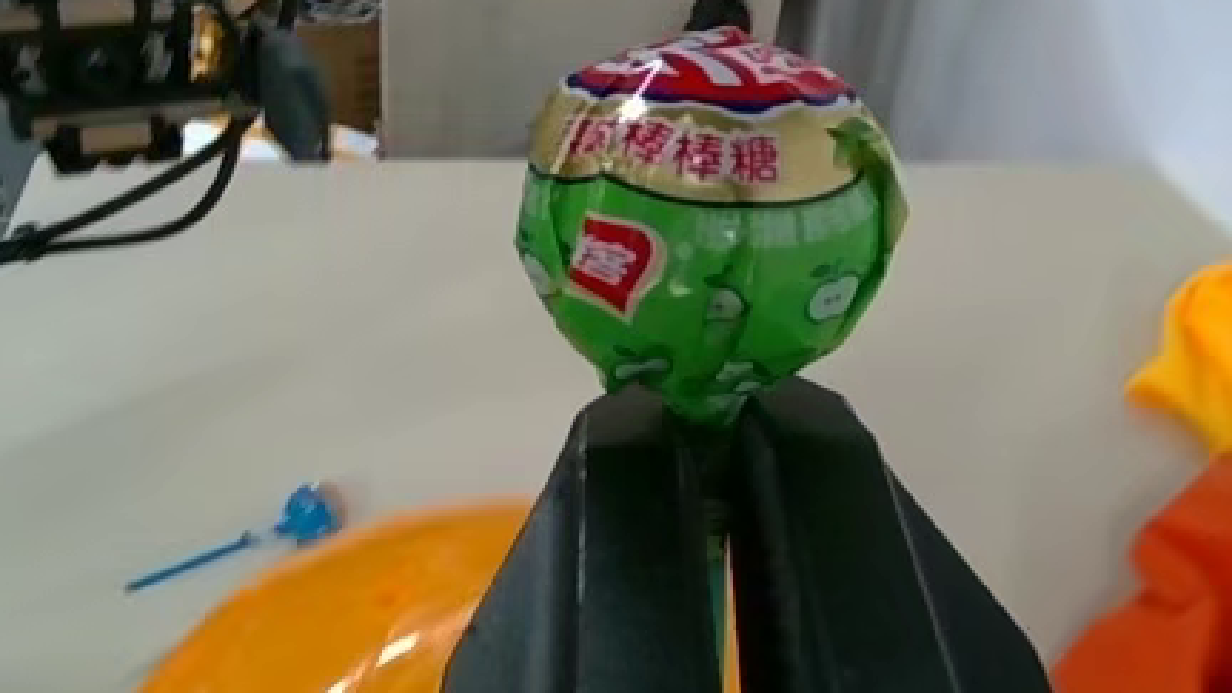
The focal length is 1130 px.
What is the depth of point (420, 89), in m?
1.104
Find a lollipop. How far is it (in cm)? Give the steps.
Position in the image: (708, 226)
Opposite edges: (553, 318), (860, 100)
Apparent size = sqrt((860 - 553)**2 + (318 - 100)**2) = 377 px
True size ~ 2.8 cm
Depth = focal length * true size / apparent size = 1130 * 2.8 / 377 = 8.4 cm
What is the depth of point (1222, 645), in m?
0.423
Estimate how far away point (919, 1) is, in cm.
120.8
